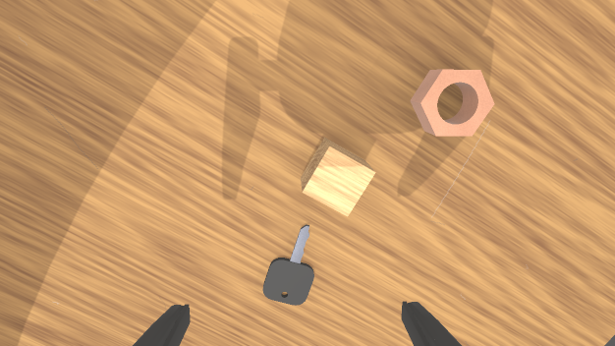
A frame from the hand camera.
Weighing the cube located at (336, 177) against the key located at (290, 275) for camera distance, the nearer is the cube.
The distance between the lens and the spot at (495, 101) is 20.2 cm.
From the lens, the nut located at (469, 109) is about 19.3 cm away.
The picture puts the spot at (475, 18) at a depth of 19.1 cm.
